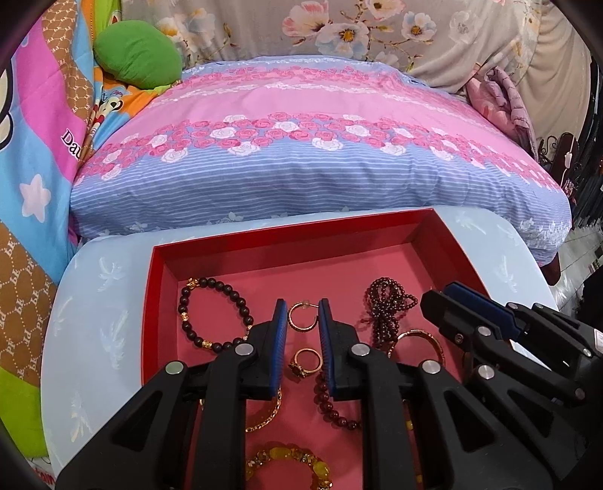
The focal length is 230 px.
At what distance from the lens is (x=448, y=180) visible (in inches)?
10.87

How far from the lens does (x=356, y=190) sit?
0.882 ft

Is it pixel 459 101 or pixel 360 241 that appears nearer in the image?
pixel 360 241

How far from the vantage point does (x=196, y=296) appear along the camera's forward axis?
0.581 ft

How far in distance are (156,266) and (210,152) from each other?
166mm

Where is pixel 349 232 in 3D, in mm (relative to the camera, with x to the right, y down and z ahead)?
(39, -10, 186)

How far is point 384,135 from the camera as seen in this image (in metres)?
0.314

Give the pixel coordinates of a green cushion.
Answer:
(137, 58)

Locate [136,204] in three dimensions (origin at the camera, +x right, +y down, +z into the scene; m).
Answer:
(-0.206, -0.051, 0.233)

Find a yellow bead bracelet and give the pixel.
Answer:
(290, 467)

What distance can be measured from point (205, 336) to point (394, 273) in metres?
0.170

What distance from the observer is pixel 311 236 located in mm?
180

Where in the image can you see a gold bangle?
(422, 345)

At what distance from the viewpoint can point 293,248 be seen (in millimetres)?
185

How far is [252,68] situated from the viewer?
0.593m

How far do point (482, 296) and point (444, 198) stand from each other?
0.229 m

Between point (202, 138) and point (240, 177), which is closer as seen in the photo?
point (240, 177)

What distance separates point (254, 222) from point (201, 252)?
3.51 inches

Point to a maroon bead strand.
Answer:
(388, 305)

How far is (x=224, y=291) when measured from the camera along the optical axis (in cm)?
17.8

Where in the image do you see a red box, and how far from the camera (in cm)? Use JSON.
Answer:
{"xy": [158, 301], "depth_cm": 13.8}

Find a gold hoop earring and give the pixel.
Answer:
[303,317]
